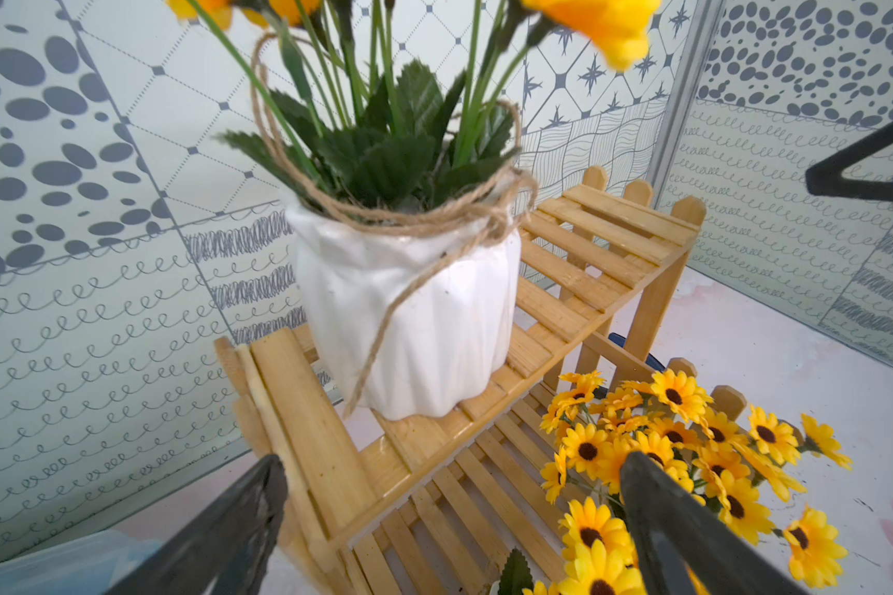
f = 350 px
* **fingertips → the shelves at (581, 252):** 16.5 cm
